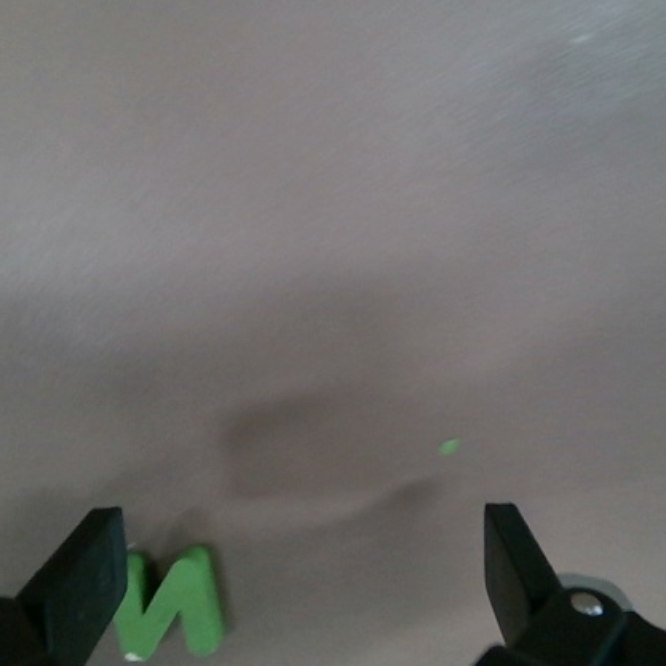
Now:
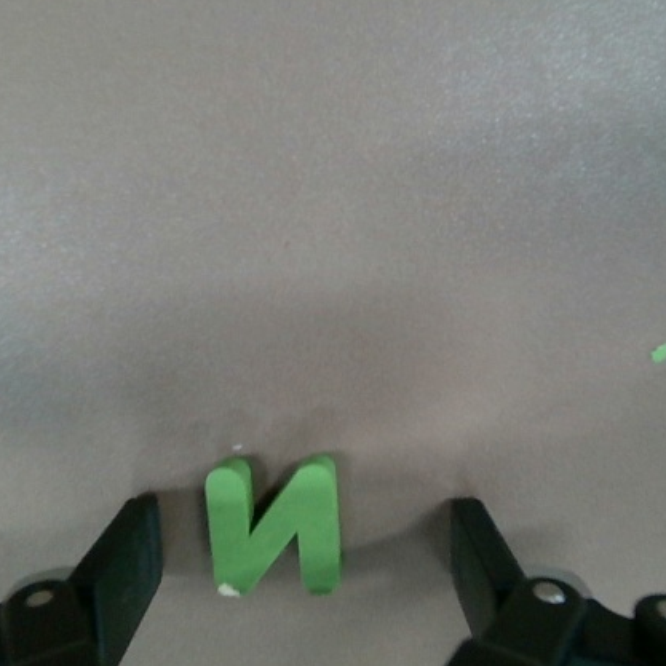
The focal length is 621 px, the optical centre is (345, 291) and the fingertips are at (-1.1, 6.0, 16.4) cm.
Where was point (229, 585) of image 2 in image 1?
[133, 653]
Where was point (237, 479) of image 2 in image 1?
[126, 575]
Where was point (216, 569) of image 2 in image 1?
[121, 641]
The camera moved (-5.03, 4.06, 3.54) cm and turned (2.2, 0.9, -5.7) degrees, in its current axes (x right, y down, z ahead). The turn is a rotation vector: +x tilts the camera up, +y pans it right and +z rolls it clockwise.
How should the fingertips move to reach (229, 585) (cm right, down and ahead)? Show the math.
Match in image 1: (133, 653)
Lens distortion: small
Corrected for the turn = (133, 653) rotated by (-2.2, -0.9, 5.7) degrees = (80, 664)
Parallax in x = 80 - 229 = -149 px
Pixels from centre = 80 - 345 = -265 px
Depth = (focal length × move right - pixels from centre × move ahead) / parallax = (621 × (-5.03) - (-265) × 3.54) / (-149) = (-3123.63 - (-938.1)) / (-149) = -2185.53 / (-149) = 14.7 cm
Right of the camera = (x - centre x) × depth / focal length = (229 - 345) × 14.7 / 621 = -2.7 cm
Down from the camera = (y - centre y) × depth / focal length = (585 - 291) × 14.7 / 621 = 7.0 cm
Offset = (right, down, depth) - fingertips = (-2.7, 7.0, 14.7) - (-1.1, 6.0, 16.4) = (-1.6, 1.0, -1.7) cm
Between the fingers? yes
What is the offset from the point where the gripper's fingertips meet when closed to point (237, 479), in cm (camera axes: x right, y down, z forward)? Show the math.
Match in image 1: (126, 575)
Lens distortion: small
Corrected for the turn = (126, 575) rotated by (-2.2, -0.9, 5.7) degrees = (82, 582)
Parallax in x = 82 - 237 = -155 px
Pixels from centre = 82 - 345 = -263 px
Depth = (focal length × move right - pixels from centre × move ahead) / parallax = (621 × (-5.03) - (-263) × 3.54) / (-155) = (-3123.63 - (-931.02)) / (-155) = -2192.61 / (-155) = 14.1 cm
Right of the camera = (x - centre x) × depth / focal length = (237 - 345) × 14.1 / 621 = -2.5 cm
Down from the camera = (y - centre y) × depth / focal length = (479 - 291) × 14.1 / 621 = 4.3 cm
Offset = (right, down, depth) - fingertips = (-2.5, 4.3, 14.1) - (-1.1, 6.0, 16.4) = (-1.4, -1.7, -2.3) cm
Between the fingers? no
